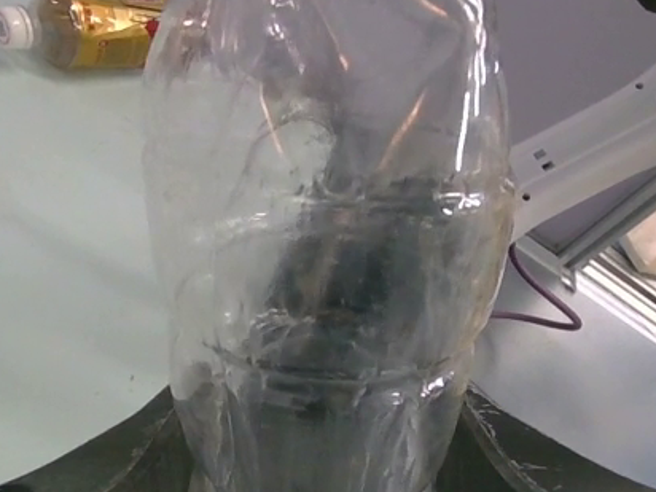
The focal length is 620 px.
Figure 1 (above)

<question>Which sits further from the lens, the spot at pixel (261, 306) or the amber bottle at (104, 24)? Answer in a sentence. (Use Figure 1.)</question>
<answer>Checking the amber bottle at (104, 24) against the spot at pixel (261, 306), the farther from the camera turns out to be the amber bottle at (104, 24).</answer>
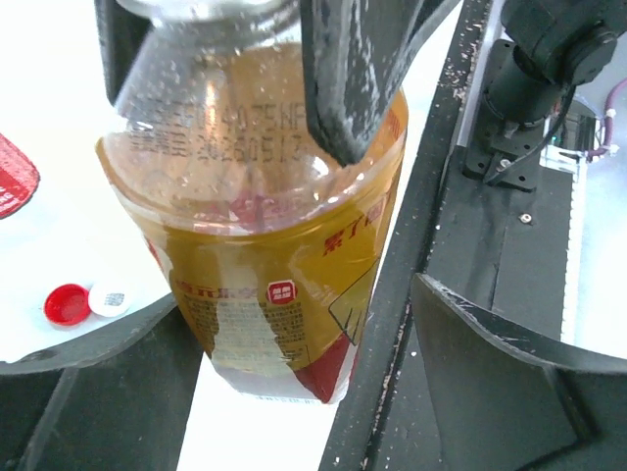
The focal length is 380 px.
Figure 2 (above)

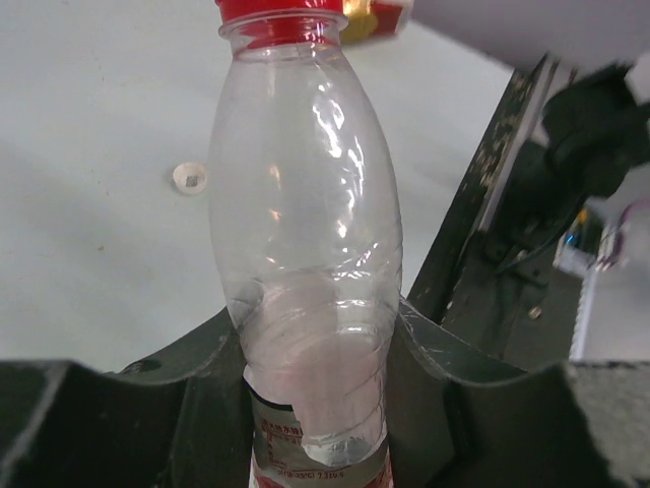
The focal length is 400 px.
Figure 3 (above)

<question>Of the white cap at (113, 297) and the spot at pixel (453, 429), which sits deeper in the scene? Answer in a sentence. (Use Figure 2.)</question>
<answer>Comparing the spot at pixel (453, 429) and the white cap at (113, 297), the more distant object is the white cap at (113, 297).</answer>
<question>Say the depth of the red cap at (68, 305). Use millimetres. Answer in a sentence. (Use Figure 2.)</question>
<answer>Seen from the camera, the red cap at (68, 305) lies at a depth of 302 mm.</answer>
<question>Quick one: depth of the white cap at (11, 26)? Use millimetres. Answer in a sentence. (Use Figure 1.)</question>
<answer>Seen from the camera, the white cap at (11, 26) lies at a depth of 492 mm.</answer>
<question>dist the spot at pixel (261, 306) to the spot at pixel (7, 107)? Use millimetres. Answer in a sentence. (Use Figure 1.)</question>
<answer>The straight-line distance between the spot at pixel (261, 306) and the spot at pixel (7, 107) is 481 mm.</answer>
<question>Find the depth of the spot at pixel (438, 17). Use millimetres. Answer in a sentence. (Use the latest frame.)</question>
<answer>The camera's distance to the spot at pixel (438, 17) comes out to 633 mm.</answer>
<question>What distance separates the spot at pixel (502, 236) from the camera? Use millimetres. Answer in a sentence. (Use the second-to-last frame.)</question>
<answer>The spot at pixel (502, 236) lies at roughly 344 mm from the camera.</answer>
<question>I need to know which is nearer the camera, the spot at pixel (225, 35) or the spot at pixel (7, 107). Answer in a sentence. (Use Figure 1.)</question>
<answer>Out of the spot at pixel (225, 35) and the spot at pixel (7, 107), closest to the camera is the spot at pixel (225, 35).</answer>
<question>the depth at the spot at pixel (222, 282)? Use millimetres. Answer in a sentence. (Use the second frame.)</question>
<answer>The photo places the spot at pixel (222, 282) at a depth of 81 mm.</answer>
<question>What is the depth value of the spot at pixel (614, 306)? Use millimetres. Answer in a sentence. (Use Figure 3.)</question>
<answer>The spot at pixel (614, 306) has a depth from the camera of 391 mm.</answer>
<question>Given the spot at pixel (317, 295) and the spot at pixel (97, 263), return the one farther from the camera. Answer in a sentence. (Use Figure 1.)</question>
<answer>Looking at the spot at pixel (317, 295) and the spot at pixel (97, 263), the one further back is the spot at pixel (97, 263).</answer>
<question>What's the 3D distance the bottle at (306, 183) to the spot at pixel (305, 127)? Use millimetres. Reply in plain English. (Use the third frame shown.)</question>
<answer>Straight-line distance, the bottle at (306, 183) to the spot at pixel (305, 127): 13 mm.</answer>
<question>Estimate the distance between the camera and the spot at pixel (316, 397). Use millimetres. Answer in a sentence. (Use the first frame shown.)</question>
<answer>Seen from the camera, the spot at pixel (316, 397) lies at a depth of 93 mm.</answer>
